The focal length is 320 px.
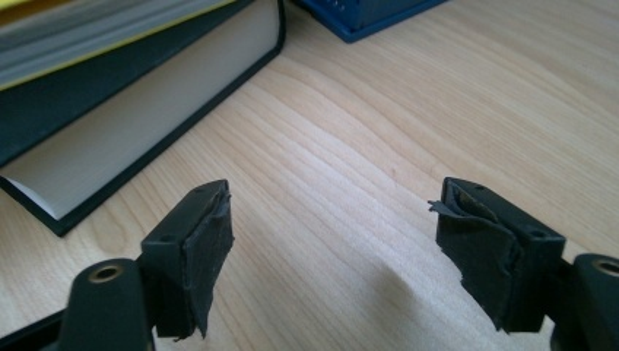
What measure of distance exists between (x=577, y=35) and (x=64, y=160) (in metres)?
0.301

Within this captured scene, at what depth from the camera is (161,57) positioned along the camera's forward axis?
0.404 feet

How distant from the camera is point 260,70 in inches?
7.07

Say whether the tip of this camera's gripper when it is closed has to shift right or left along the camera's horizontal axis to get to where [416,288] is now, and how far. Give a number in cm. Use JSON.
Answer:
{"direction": "right", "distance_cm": 3.1}

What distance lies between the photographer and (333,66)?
0.185m

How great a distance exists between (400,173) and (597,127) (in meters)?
0.115

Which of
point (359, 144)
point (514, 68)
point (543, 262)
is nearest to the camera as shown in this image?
point (543, 262)

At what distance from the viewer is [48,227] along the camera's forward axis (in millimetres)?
120

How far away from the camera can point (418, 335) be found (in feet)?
0.356

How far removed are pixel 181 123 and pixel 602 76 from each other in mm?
243

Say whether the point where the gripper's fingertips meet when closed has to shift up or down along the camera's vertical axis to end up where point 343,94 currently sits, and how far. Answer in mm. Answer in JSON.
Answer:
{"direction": "up", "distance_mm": 50}

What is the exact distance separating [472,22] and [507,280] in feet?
0.689

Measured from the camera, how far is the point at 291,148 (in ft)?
0.494

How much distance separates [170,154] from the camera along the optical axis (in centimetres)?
14.5

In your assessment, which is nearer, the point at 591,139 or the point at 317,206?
the point at 317,206

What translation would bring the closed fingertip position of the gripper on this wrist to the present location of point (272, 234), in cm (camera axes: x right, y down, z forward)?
(-2.3, 1.7, 1.4)

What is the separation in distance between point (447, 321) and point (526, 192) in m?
0.073

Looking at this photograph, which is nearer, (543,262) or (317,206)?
(543,262)

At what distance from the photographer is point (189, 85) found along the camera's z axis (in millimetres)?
145

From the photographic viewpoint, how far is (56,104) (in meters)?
0.107

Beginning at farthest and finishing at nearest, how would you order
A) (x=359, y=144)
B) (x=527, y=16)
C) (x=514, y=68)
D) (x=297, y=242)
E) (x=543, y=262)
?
(x=527, y=16)
(x=514, y=68)
(x=359, y=144)
(x=297, y=242)
(x=543, y=262)

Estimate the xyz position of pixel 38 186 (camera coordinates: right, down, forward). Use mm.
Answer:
(-94, 4, 110)

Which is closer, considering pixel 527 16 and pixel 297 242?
pixel 297 242

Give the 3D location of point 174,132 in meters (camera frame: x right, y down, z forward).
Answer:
(-0.063, -0.020, 0.149)

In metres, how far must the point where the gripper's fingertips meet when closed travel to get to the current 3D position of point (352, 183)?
0.031

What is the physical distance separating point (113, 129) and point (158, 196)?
0.103ft

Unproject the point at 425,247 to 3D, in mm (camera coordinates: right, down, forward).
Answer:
(46, 29, 126)
